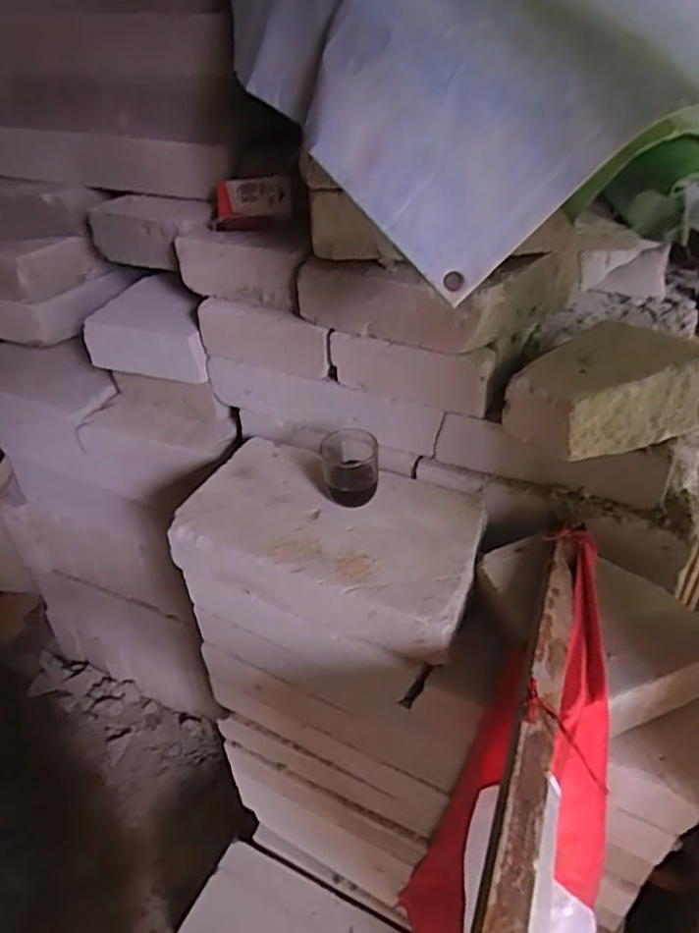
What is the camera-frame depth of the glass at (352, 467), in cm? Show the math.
Edge pixels: (349, 428), (349, 507)
Real size across the line of sight ≈ 9.4 cm
Size in the image = 507 - 428 = 79 px
Focal length ≈ 630 px
Distance = focal length × real size / size in the image = 630 × 9.4 / 79 = 75.0 cm
